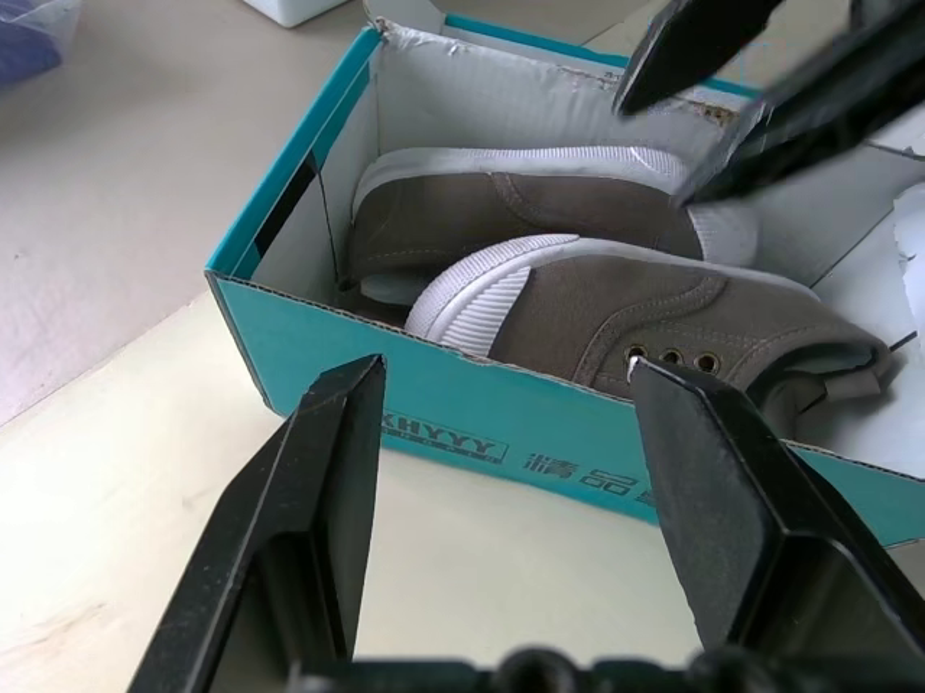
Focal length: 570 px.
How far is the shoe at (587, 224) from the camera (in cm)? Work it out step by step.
Real size: about 15.7 cm
Edge pixels: (352, 228), (757, 222)
Size in the image = sqrt((757 - 352)^2 + (228 - 222)^2) = 405 px
Depth = focal length * real size / size in the image = 570 * 15.7 / 405 = 22.1 cm
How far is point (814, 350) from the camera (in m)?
0.187
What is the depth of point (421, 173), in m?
0.217
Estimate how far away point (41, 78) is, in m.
0.329
